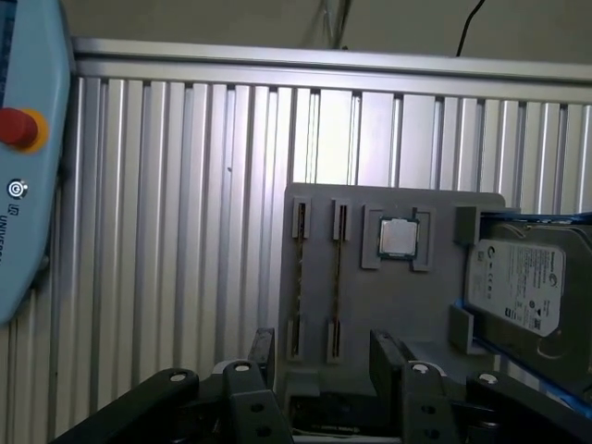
Which of these is closer to the viewer: the labelled drive at pixel x=519, y=288 or the ram at pixel x=339, y=277?
A) the labelled drive B) the ram
Answer: A) the labelled drive
The spot at x=514, y=274 — depth?
A) 42 millimetres B) 264 millimetres C) 144 millimetres D) 78 millimetres
Answer: B) 264 millimetres
Give me the depth of the spot at x=112, y=93.
A) 724 millimetres B) 162 millimetres C) 342 millimetres D) 1531 millimetres
Answer: C) 342 millimetres
What is the depth value of the spot at x=130, y=235?
A) 516 millimetres B) 345 millimetres
Answer: B) 345 millimetres
Based on this photo, what's the distance between the ram at pixel x=339, y=277 and the spot at x=450, y=305?
A) 231 millimetres B) 108 millimetres
Answer: B) 108 millimetres
Taking 810 millimetres as the threshold, is the spot at x=397, y=56 beyond it from the camera?
A) Yes B) No
Answer: B) No
